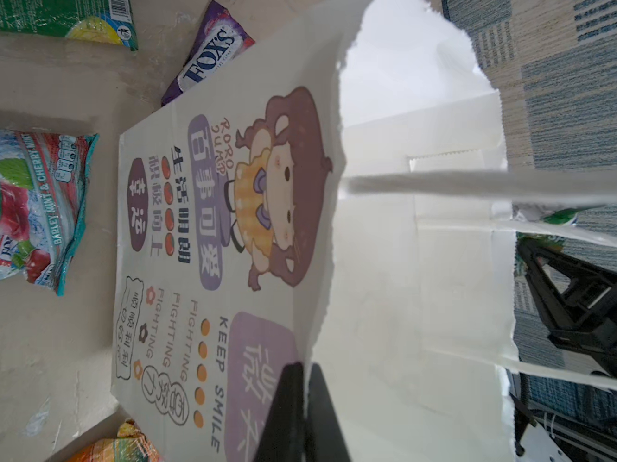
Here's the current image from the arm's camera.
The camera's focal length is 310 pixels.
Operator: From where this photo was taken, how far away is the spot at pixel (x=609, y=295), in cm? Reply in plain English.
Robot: The distance from the camera to the spot at pixel (x=609, y=295) is 28.6cm.
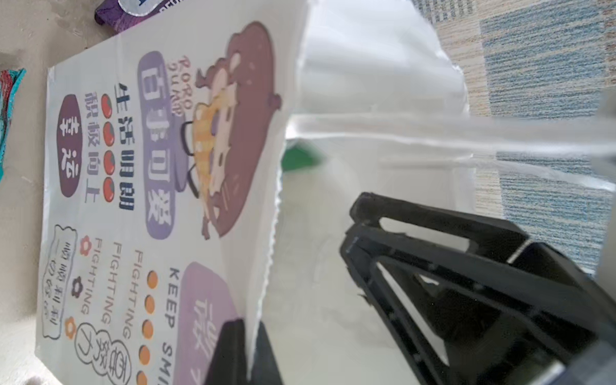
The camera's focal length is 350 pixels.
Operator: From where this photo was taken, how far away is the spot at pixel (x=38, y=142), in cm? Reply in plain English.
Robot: The distance from the camera to the spot at pixel (x=38, y=142) is 25.6cm.
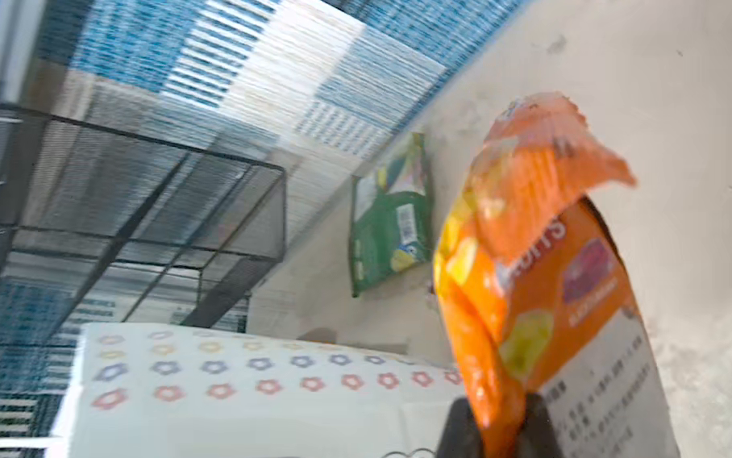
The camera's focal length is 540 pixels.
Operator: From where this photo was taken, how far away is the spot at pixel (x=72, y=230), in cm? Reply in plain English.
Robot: The distance from the camera to the spot at pixel (x=72, y=230) is 91.1cm.
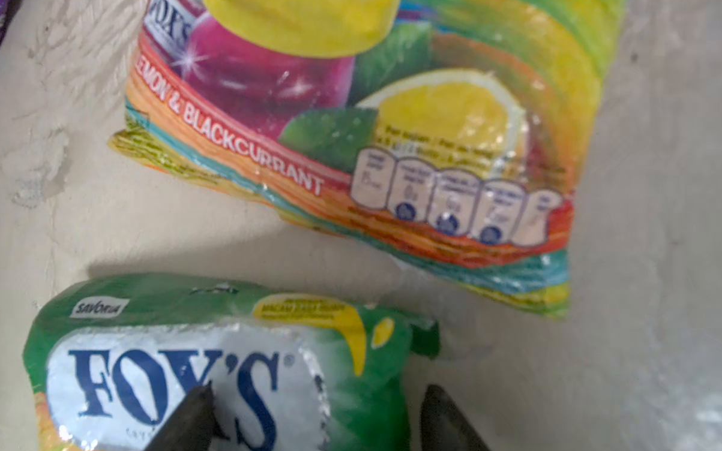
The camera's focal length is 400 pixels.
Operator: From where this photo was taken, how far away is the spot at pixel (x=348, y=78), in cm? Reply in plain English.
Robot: The distance from the camera to the spot at pixel (x=348, y=78) is 8.2cm.
